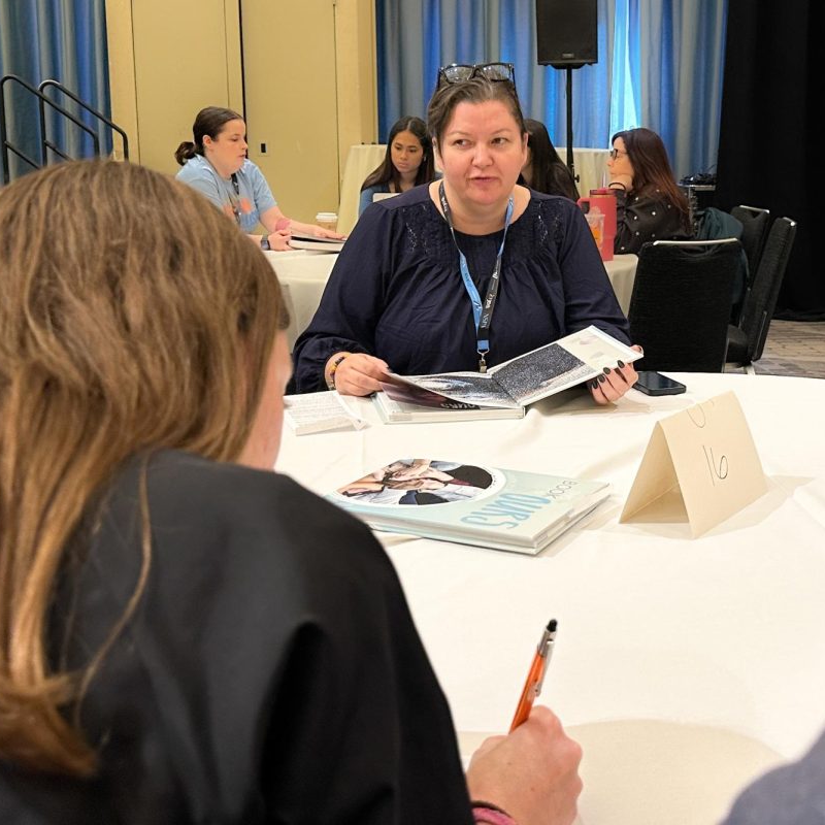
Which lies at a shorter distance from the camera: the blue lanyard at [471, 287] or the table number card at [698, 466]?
The table number card.
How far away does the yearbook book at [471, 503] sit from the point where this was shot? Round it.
7 ft.
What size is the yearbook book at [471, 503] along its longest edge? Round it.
1 ft.
